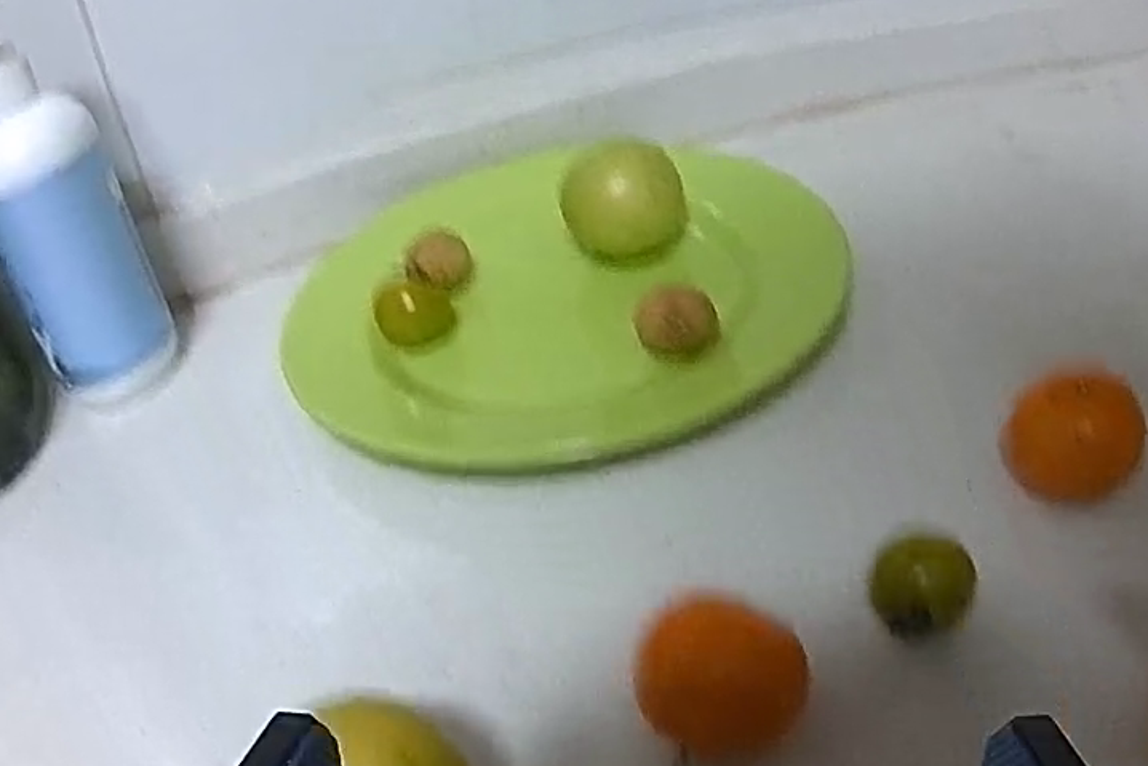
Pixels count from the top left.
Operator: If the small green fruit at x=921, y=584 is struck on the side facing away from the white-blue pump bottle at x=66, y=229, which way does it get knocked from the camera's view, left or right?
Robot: left
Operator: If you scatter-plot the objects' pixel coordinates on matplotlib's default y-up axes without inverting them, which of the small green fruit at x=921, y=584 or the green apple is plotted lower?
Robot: the green apple
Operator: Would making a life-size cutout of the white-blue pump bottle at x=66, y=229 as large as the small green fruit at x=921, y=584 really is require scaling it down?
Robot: yes
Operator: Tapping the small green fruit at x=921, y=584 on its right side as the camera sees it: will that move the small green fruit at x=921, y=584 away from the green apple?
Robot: no
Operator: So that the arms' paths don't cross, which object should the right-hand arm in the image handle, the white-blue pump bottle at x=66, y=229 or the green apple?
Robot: the green apple
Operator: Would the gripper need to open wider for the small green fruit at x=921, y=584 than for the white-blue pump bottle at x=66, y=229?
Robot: no
